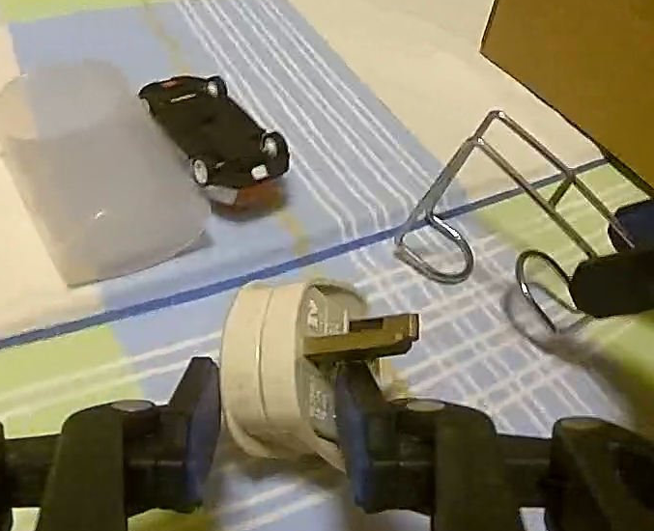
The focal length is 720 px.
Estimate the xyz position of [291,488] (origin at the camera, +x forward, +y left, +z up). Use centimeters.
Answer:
(18.4, 0.9, -5.9)

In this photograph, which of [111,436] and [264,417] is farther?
[264,417]

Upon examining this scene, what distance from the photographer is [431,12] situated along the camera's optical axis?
1.267 ft

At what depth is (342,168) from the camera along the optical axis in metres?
0.277

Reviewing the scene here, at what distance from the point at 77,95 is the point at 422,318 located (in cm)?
15.4

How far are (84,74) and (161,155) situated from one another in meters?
0.068

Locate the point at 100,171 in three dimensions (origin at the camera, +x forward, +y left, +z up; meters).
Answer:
(0.238, 0.077, 0.032)

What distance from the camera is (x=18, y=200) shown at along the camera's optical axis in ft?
0.752

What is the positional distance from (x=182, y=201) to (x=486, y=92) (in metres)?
0.175

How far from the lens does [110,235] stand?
223 mm

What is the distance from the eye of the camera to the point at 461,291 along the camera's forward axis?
24.6 centimetres

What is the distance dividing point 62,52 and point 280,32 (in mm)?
106

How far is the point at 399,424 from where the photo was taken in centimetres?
11.6

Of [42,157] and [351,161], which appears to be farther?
[351,161]

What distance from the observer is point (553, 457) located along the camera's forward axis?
101 millimetres

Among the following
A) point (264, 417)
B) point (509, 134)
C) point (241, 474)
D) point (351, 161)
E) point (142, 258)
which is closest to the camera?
point (264, 417)

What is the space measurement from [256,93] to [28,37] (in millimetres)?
109

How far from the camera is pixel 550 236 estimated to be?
0.276 m

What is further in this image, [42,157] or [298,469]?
[42,157]

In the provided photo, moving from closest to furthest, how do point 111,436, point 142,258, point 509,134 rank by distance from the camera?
point 111,436
point 142,258
point 509,134

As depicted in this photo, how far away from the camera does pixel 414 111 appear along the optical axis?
31.4 cm

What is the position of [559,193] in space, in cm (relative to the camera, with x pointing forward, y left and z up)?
(29.6, -9.9, 2.9)

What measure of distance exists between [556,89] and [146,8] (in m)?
0.205
